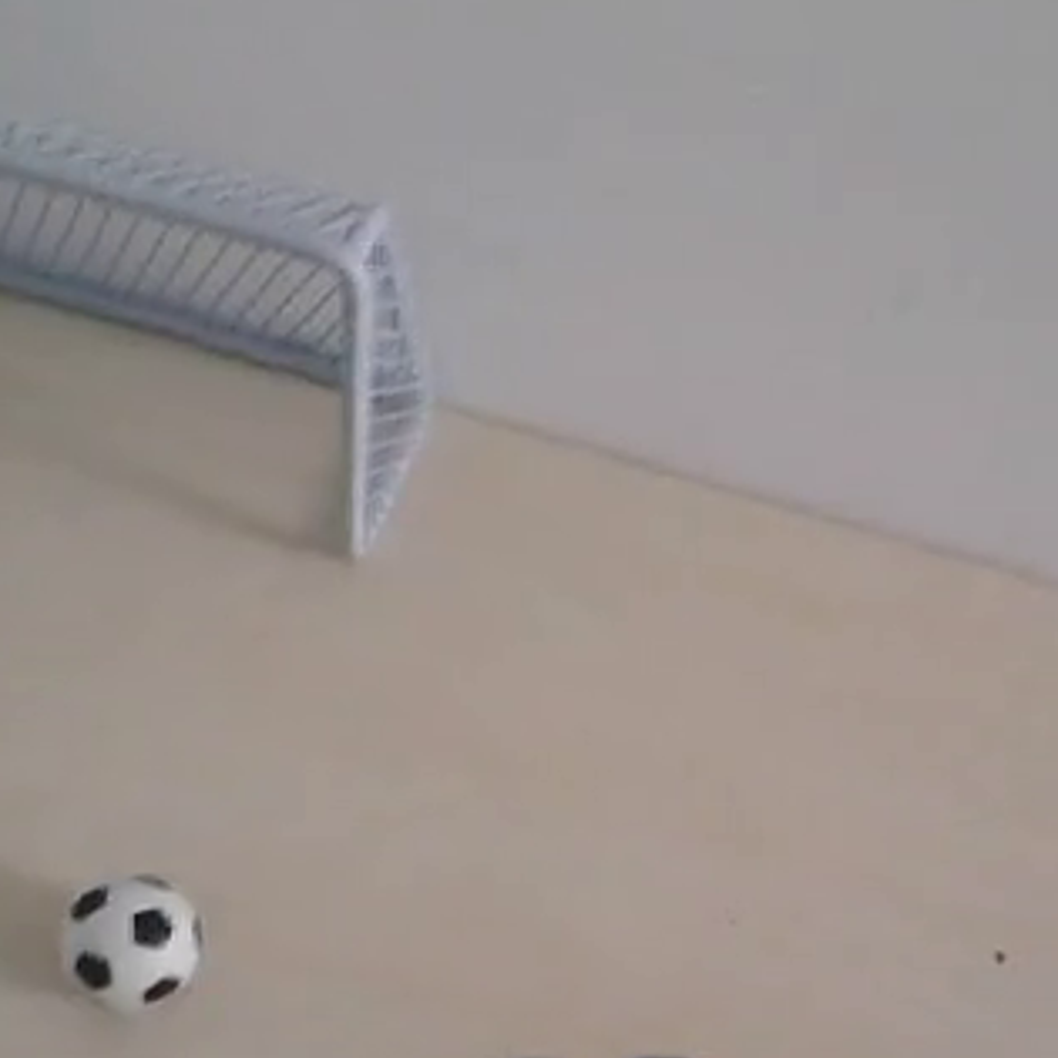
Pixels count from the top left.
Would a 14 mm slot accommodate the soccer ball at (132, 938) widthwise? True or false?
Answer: False.
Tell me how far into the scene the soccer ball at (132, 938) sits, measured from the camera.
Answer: 419 mm.
